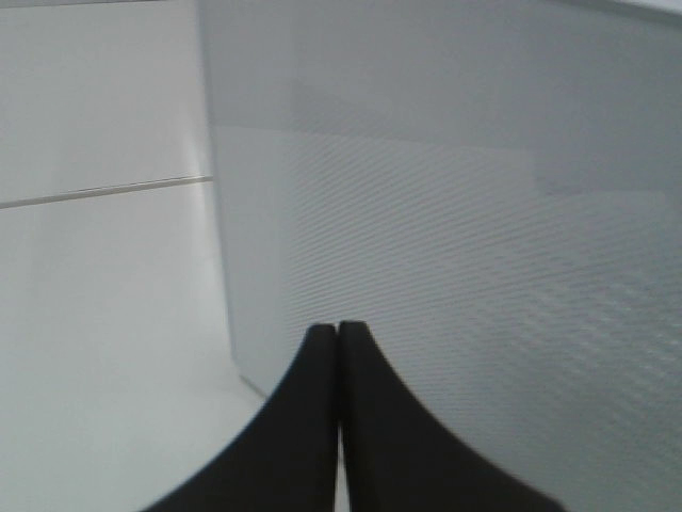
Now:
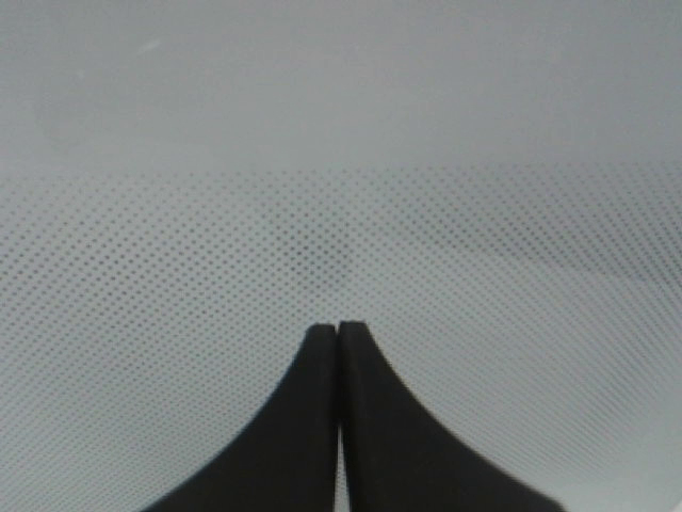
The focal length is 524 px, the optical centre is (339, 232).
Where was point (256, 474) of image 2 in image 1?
on the gripper
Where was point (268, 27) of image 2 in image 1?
out of view
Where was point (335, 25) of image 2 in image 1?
out of view
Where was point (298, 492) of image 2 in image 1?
on the gripper
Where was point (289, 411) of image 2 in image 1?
on the gripper
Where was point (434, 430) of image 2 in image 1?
on the gripper
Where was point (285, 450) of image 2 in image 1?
on the gripper
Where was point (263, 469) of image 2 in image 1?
on the gripper
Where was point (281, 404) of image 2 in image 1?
on the gripper
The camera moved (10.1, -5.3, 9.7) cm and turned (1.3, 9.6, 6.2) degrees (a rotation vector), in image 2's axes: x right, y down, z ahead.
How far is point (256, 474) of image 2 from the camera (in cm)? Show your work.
Match in image 1: it moves with the camera, so can't triangulate
Depth ~ 6.6 cm
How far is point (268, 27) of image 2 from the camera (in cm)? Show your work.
Match in image 1: out of view, so can't triangulate
Depth ~ 20.0 cm
